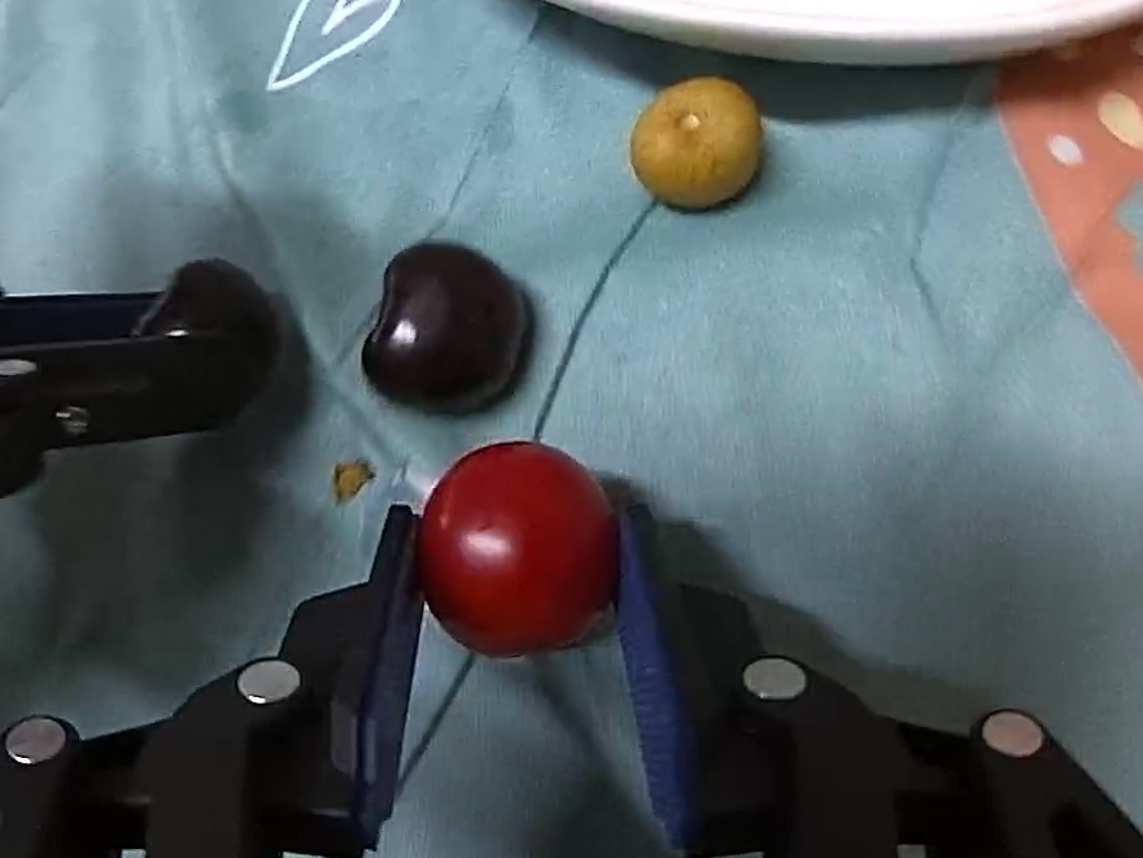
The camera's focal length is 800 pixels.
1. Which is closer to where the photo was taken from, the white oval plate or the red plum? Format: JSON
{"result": "red plum"}
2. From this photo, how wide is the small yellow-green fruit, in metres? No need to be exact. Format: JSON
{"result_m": 0.03}
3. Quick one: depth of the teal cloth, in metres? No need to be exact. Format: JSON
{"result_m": 0.14}
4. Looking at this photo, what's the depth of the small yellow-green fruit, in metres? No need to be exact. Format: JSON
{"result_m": 0.15}
